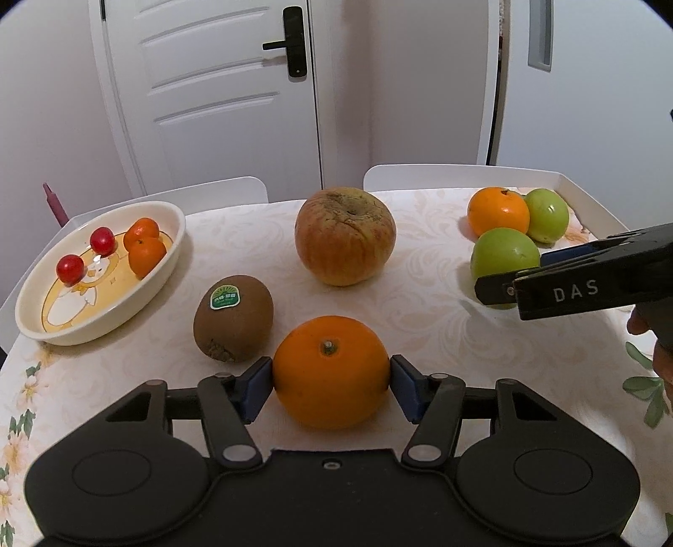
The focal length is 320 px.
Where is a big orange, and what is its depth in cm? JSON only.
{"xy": [330, 365], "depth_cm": 12.7}
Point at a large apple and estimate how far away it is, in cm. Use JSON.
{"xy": [344, 228], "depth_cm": 19.0}
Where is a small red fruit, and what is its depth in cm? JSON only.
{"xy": [71, 268], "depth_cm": 23.3}
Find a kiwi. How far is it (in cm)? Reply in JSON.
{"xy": [234, 314], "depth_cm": 16.9}
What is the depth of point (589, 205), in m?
0.271
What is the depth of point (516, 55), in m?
0.270
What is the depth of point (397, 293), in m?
0.224
